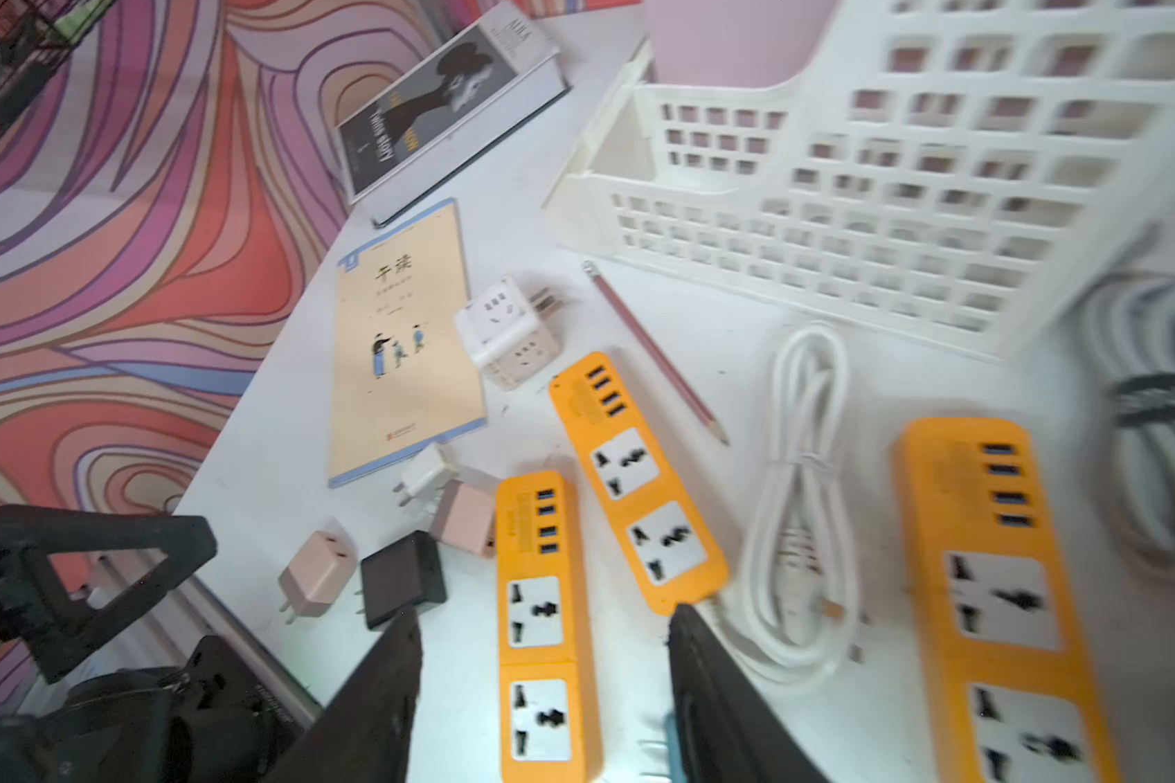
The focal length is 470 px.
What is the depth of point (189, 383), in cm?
52.4
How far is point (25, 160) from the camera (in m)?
0.387
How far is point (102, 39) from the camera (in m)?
0.407
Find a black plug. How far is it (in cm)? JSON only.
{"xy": [403, 570], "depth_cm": 32.7}
